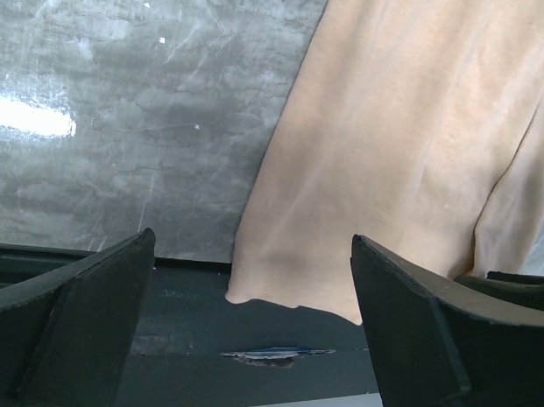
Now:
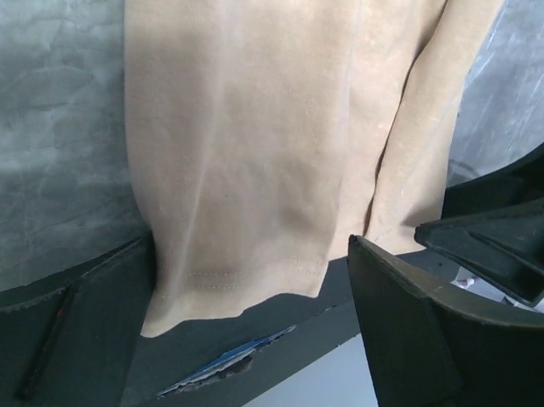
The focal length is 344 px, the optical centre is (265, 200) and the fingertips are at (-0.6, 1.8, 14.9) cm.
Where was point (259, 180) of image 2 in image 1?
[339, 214]
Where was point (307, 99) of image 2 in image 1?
[389, 168]
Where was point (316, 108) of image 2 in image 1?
[395, 176]
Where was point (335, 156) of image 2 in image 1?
[401, 214]
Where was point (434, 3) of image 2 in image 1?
[511, 123]
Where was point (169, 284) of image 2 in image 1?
[252, 258]
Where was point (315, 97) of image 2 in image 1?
[396, 168]
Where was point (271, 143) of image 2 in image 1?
[355, 192]
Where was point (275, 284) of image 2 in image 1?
[329, 301]
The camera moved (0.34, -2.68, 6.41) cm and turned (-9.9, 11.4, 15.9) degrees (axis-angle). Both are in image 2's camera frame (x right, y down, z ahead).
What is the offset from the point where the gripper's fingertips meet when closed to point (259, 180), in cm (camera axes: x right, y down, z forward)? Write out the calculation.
Same point in image 1: (339, 214)
Lens distortion: small
Corrected for the turn = (339, 214) rotated by (9.9, -11.4, -15.9) degrees = (263, 144)
Parallax in y = 144 - 180 = -36 px
Pixels from centre = 144 - 200 = -56 px
Depth = (focal length * move down - pixels from centre * move ahead) / parallax = (344 * (-2.68) - (-56) * 6.41) / (-36) = (-921.92 - (-358.96)) / (-36) = -562.96 / (-36) = 15.6 cm
Right of the camera = (x - centre x) * depth / focal length = (259 - 265) * 15.6 / 344 = -0.3 cm
Down from the camera = (y - centre y) * depth / focal length = (180 - 200) * 15.6 / 344 = -0.9 cm
From the fingertips = (right, down, depth) - fingertips = (-0.3, -0.9, 15.6) - (-0.6, 1.8, 14.9) = (0.3, -2.7, 0.7) cm
Would closing now pinch that exact spot? no
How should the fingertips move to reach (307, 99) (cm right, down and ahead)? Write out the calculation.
Same point in image 1: (389, 168)
Lens distortion: small, but the shift is too small to rely on once the turn is undone
Depth: about 16.1 cm
Right of the camera = (x - centre x) * depth / focal length = (307 - 265) * 16.1 / 344 = 2.0 cm
Down from the camera = (y - centre y) * depth / focal length = (99 - 200) * 16.1 / 344 = -4.7 cm
From the fingertips = (right, down, depth) - fingertips = (2.0, -4.7, 16.1) - (-0.6, 1.8, 14.9) = (2.6, -6.5, 1.2) cm
Would closing now pinch that exact spot? no
